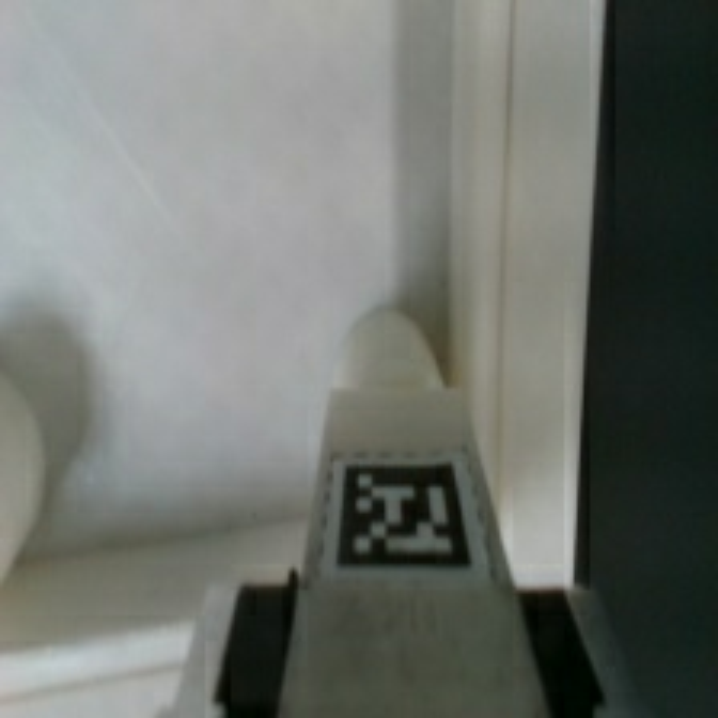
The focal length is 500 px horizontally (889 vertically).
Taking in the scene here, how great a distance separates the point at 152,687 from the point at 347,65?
0.104 metres

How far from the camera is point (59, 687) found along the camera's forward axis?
12.9 cm

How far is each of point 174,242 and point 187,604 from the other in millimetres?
55

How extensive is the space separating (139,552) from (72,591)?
0.058ft

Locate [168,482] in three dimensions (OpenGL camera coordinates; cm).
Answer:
(-5.7, -2.1, -14.9)

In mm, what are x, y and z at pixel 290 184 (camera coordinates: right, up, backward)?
(-20, 26, -138)

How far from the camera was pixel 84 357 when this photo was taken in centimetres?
14.1

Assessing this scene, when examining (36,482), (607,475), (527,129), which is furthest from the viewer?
(607,475)

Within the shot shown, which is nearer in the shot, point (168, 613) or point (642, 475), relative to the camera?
point (168, 613)

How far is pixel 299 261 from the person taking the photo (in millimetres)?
142

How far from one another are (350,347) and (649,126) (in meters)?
0.093

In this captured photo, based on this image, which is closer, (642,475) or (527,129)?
(527,129)

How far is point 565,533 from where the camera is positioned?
0.135 m

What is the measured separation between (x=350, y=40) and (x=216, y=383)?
65 mm

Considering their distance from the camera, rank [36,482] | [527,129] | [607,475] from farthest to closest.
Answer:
[607,475] → [36,482] → [527,129]

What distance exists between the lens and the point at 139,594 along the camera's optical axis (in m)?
0.138

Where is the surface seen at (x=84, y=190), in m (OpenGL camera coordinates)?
(-0.073, 0.024, -0.134)

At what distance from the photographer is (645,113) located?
5.71 inches

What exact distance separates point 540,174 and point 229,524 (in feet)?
0.337

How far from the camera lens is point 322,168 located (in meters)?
0.138

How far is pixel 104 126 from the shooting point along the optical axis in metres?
0.131

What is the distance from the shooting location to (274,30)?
13.1cm

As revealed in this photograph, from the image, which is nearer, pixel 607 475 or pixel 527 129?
pixel 527 129
